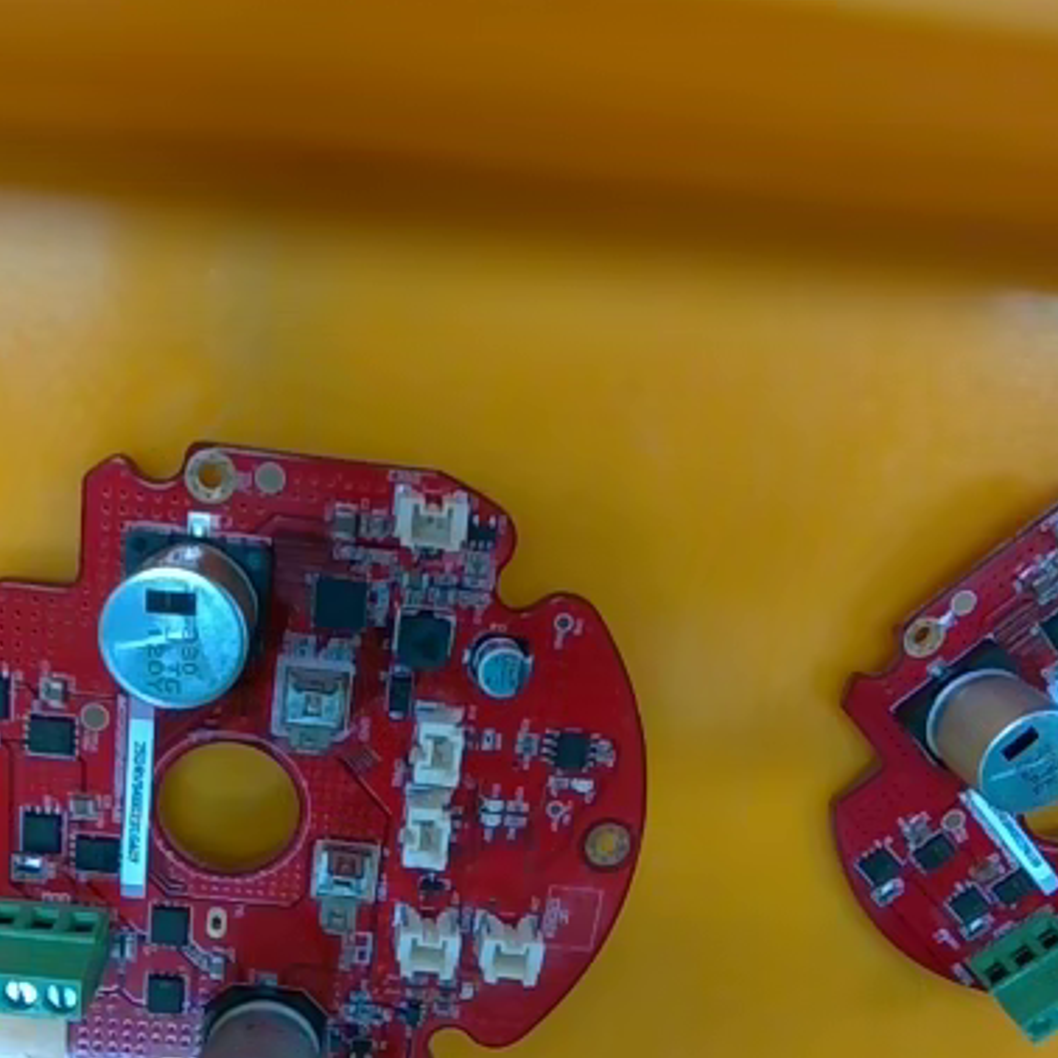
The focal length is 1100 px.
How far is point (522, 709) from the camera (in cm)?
13.9
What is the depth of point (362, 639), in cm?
13.5
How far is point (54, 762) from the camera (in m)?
0.139
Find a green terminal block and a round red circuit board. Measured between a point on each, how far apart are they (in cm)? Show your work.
Green terminal block: at (54, 961), depth: about 13.6 cm
Round red circuit board: at (544, 807), depth: about 14.4 cm
Offset in the image plane: about 6.4 cm
Depth offset = 14.4 - 13.6 = 0.8 cm
Total distance = sqrt(offset in the image plane^2 + depth offset^2) = sqrt(6.4^2 + 0.8^2) = 6.4 cm
